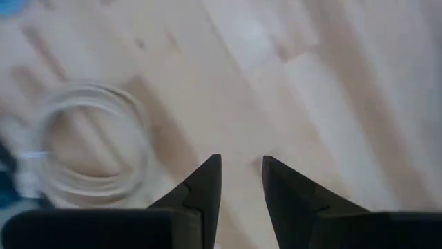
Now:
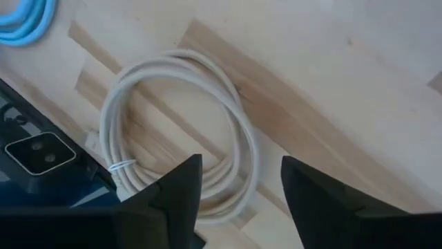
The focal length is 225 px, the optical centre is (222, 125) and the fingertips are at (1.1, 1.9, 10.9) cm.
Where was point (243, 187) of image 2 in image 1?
[135, 193]
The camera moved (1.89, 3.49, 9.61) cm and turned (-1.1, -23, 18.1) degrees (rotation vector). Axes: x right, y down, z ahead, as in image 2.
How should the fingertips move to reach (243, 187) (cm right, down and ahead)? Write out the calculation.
Same point in image 1: (135, 193)
Lens distortion: small
Corrected for the turn = (135, 193) rotated by (1.1, 23, -18.1) degrees = (251, 194)
Parallax in x = 251 - 243 = 8 px, too small to triangulate
Estimated depth ~ 18.7 cm
Right of the camera = (x - centre x) * depth / focal length = (243 - 222) * 18.7 / 225 = 1.7 cm
Down from the camera = (y - centre y) * depth / focal length = (187 - 125) * 18.7 / 225 = 5.2 cm
Offset = (right, down, depth) - fingertips = (1.7, 5.2, 18.7) - (1.1, 1.9, 10.9) = (0.6, 3.3, 7.8) cm
Would closing now pinch that exact spot? no
